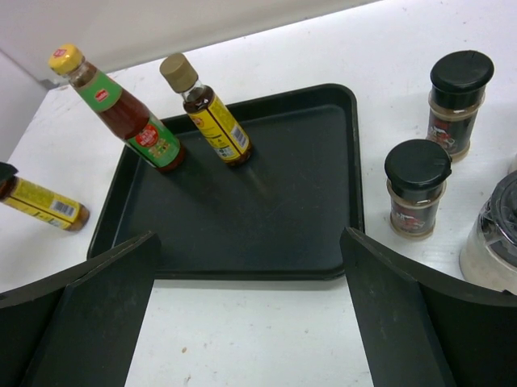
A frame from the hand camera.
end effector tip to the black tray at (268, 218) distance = 8.2 in
